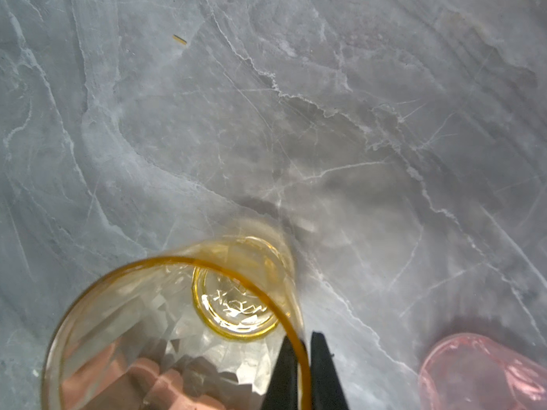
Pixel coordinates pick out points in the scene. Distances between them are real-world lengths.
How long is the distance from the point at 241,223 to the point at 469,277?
148mm

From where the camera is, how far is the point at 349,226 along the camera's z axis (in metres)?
0.17

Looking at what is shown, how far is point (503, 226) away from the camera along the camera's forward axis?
0.481ft

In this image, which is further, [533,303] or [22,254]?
[22,254]

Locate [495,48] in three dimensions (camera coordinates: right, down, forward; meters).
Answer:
(0.139, -0.092, 0.147)

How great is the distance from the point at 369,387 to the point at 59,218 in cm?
25.4

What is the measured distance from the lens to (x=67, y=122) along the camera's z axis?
0.22 m

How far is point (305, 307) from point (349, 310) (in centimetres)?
2.9

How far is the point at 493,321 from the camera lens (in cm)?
14.8

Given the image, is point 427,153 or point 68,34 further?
point 68,34

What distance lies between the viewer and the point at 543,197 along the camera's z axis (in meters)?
0.14

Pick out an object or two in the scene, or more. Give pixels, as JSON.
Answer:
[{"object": "pink glass", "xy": [478, 384]}, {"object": "yellow glass", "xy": [169, 336]}]

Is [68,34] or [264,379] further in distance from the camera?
[68,34]

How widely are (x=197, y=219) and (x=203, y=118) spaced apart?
0.07 m

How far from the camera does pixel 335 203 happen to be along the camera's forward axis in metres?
0.17

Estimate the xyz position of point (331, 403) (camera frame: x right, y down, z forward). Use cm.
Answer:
(1.4, 4.5, 6.3)

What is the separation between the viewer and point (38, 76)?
230 millimetres

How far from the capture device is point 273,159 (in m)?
0.18
